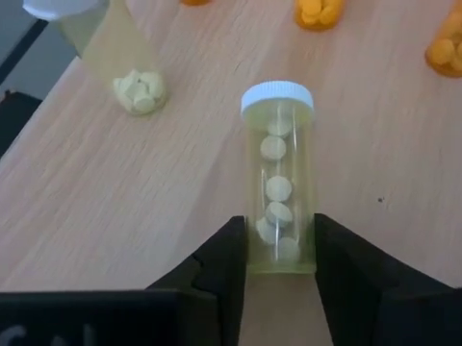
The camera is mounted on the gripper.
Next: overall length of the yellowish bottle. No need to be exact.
6 cm
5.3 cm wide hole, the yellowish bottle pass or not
yep
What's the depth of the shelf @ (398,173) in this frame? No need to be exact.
12 cm
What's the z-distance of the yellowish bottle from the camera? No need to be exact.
11 cm
